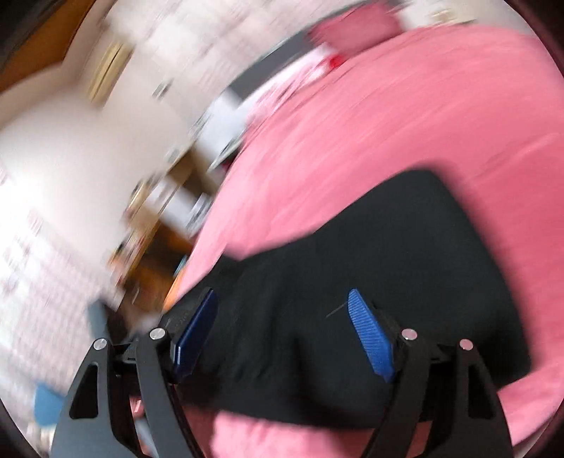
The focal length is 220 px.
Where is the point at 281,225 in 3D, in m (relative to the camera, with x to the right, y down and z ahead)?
(-0.002, -0.016, 0.388)

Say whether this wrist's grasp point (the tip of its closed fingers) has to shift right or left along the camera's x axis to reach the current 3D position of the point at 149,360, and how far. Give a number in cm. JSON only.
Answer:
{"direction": "left", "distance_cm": 5.0}

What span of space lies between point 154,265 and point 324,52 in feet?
6.958

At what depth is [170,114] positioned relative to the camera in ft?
5.594

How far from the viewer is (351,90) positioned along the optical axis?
0.599m

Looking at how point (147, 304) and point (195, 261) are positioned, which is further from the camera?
point (147, 304)

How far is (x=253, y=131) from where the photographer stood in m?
1.249

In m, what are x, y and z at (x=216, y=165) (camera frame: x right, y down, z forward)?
(-0.568, -0.599, 1.742)

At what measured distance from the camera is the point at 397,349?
0.228 ft

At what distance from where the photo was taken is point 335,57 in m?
1.141

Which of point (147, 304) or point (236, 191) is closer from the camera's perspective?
point (236, 191)

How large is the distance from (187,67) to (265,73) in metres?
0.736

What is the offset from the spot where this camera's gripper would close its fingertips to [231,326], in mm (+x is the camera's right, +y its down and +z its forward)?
(-75, 99, 163)

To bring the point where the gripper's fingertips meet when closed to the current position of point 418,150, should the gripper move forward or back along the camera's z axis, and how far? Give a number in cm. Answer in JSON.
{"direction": "forward", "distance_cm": 12.9}

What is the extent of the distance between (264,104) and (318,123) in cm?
93.0

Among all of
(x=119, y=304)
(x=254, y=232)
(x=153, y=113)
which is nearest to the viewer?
(x=254, y=232)

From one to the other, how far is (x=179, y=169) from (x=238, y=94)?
2.962ft

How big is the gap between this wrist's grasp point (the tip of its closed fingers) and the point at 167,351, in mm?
77

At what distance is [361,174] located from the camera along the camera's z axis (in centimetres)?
31.8

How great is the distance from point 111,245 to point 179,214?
2.376 feet

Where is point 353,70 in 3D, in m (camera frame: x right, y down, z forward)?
(0.351, -0.806, 0.788)

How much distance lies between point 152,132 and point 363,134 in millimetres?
2307

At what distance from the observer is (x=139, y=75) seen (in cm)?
133.8

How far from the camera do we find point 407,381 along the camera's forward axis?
5.0cm

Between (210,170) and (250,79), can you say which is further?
(210,170)

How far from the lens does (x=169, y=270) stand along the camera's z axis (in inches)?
60.89

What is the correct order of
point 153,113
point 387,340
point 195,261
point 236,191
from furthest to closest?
point 153,113
point 236,191
point 195,261
point 387,340
